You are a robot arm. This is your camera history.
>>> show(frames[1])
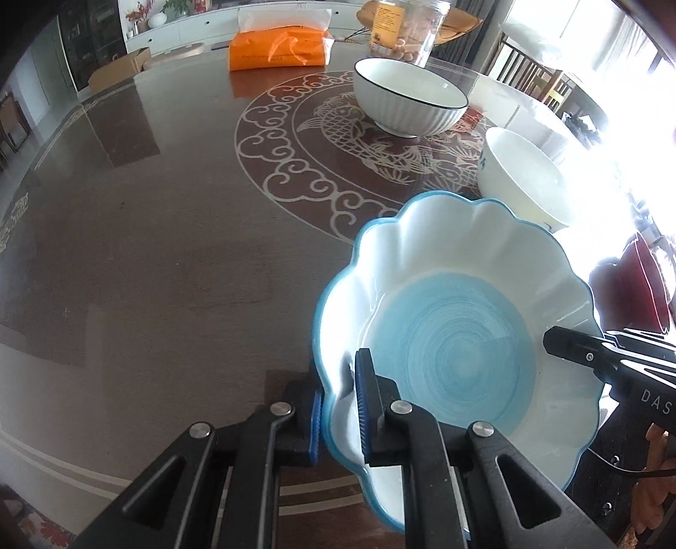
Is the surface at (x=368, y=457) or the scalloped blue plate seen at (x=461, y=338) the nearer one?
The surface at (x=368, y=457)

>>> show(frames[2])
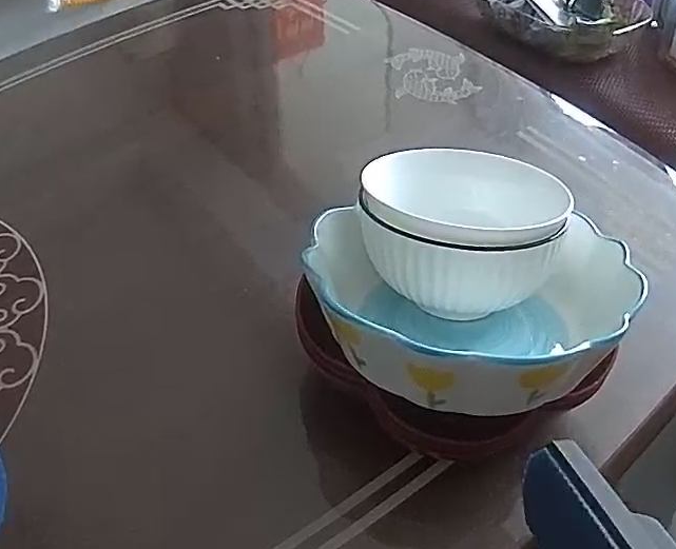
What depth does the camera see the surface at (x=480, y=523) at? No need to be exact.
32 cm

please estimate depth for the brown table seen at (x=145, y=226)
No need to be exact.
47 cm

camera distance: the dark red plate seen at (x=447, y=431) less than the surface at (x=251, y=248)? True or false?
True

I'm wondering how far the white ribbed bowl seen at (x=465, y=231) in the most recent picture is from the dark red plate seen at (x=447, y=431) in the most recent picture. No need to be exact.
9 cm

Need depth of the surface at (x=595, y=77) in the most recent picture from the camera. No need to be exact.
75 cm

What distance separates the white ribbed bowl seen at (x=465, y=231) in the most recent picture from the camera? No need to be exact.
29 cm

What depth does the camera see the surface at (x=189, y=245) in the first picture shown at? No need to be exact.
16 cm

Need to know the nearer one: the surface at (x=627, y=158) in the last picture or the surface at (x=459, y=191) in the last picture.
The surface at (x=459, y=191) in the last picture

